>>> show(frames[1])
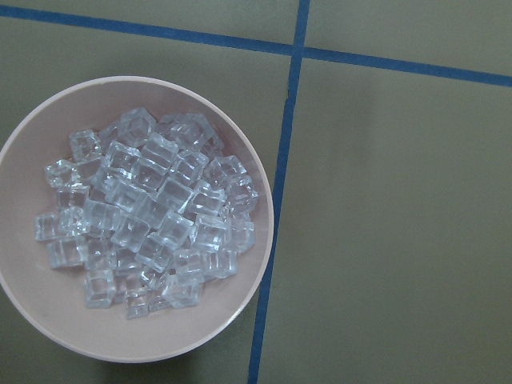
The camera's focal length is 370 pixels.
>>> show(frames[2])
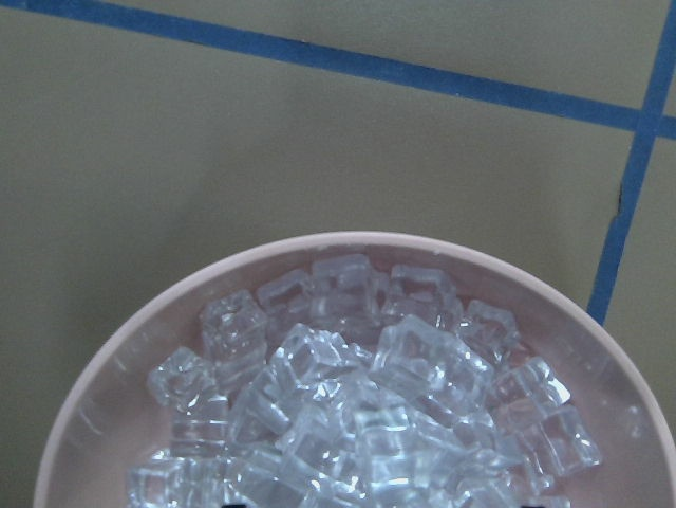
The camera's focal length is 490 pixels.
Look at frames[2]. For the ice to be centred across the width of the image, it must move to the right.
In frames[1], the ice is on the left.
